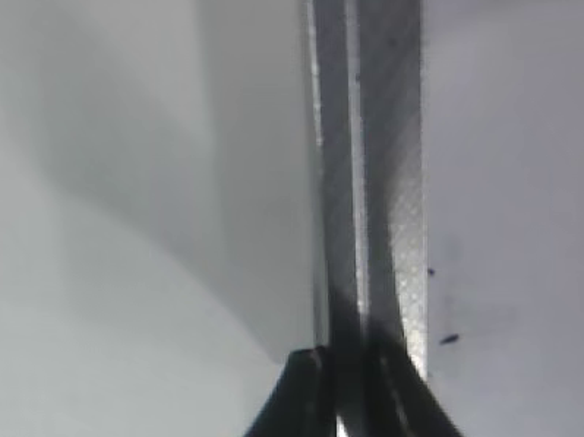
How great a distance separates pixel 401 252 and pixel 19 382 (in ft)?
0.23

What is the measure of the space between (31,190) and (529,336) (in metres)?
0.09

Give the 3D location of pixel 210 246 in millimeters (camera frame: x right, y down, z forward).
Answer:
(-14, 5, 122)

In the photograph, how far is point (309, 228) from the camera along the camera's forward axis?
12.0 cm

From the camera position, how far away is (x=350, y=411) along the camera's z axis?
0.13 meters

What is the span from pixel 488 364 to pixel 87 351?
71 millimetres

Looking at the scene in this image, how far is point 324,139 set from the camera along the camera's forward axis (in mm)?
113

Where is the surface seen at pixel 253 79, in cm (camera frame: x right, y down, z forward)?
(-0.6, -2.1, 11.1)

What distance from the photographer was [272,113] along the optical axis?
0.11m

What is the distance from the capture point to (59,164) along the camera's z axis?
11.6 centimetres

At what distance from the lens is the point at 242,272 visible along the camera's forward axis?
124 millimetres

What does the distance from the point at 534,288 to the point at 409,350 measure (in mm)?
25

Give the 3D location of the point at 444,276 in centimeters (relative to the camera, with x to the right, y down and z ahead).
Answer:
(2.6, 1.0, 12.3)

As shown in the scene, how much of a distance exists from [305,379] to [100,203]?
0.04 meters

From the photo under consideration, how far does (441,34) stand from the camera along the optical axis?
108 mm

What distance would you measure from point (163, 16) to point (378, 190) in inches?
1.66

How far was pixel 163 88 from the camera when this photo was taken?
0.367ft

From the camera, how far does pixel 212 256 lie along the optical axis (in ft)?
0.40
